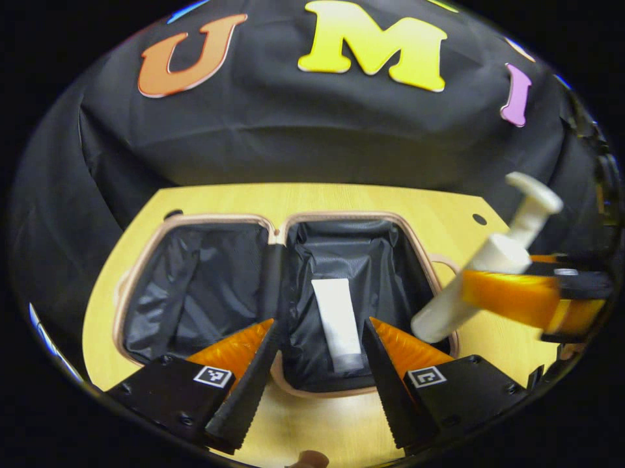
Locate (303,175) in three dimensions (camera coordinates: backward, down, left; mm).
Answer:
(-482, -162, 24)

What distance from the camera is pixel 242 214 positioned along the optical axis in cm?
31.5

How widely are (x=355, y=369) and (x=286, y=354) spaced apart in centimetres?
8.2

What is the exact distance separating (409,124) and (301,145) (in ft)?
0.828

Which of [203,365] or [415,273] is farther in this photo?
[415,273]

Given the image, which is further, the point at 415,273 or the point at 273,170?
the point at 273,170

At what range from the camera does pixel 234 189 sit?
47.8 centimetres

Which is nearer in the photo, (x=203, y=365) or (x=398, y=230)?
(x=203, y=365)

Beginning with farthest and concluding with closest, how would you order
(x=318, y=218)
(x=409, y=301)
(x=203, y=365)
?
(x=318, y=218) > (x=409, y=301) > (x=203, y=365)

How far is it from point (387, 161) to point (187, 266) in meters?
0.482

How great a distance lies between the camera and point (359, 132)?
39.0 cm

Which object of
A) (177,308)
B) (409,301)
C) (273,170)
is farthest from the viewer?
(273,170)

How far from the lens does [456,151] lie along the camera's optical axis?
0.403 meters

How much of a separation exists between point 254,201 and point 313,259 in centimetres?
22.0

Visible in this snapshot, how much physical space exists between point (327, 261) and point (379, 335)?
21.2 centimetres

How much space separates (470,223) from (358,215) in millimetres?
352

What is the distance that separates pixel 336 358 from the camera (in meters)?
0.200

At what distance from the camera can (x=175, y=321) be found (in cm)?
18.8

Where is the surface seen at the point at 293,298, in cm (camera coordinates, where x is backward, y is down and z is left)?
(-25.1, 9.4, 2.5)

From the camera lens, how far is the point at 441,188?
1.661 feet

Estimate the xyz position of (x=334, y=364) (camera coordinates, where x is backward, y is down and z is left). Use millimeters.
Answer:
(-195, 174, -23)

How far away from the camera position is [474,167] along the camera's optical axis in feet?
1.420

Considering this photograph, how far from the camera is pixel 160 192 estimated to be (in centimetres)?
46.8
